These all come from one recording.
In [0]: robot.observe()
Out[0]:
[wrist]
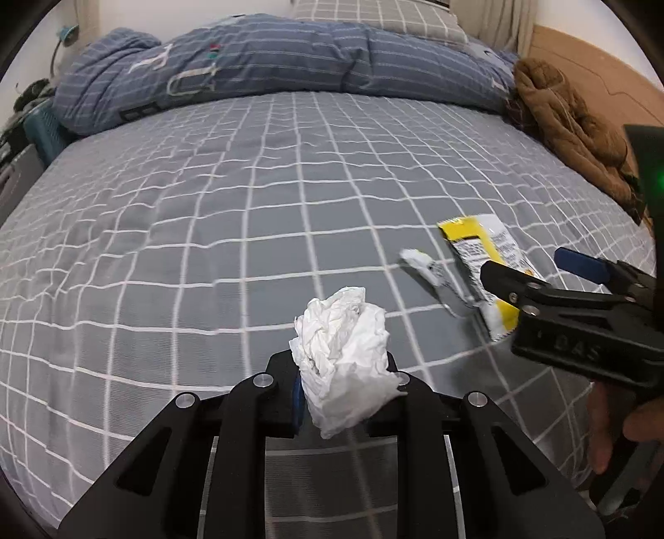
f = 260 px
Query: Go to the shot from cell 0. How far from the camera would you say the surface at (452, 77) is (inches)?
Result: 20.6 inches
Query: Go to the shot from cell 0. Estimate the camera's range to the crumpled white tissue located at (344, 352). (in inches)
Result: 3.2 inches
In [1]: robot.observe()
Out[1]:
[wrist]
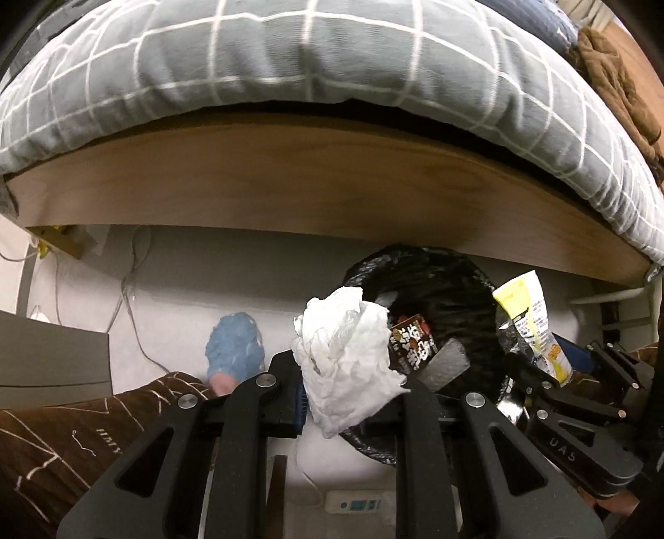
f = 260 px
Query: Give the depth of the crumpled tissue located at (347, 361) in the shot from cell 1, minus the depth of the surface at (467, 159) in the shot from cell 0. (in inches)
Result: -9.6 inches
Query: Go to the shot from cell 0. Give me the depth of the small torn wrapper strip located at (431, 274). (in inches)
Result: 6.2 inches
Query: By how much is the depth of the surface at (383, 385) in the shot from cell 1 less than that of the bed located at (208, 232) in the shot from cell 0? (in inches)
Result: 4.6 inches
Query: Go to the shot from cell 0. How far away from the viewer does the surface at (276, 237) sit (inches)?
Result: 7.5 inches
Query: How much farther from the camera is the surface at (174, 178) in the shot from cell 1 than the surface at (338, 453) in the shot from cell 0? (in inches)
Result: 3.7 inches
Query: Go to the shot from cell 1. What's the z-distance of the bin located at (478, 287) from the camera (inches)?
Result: 12.4 inches
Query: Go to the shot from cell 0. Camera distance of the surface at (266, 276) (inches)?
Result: 6.6 inches
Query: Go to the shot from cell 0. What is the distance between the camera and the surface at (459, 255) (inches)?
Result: 7.2 inches
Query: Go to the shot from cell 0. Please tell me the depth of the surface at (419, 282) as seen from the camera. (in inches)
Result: 6.7 inches
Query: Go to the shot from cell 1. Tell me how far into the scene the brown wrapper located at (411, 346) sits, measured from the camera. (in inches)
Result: 15.4 inches
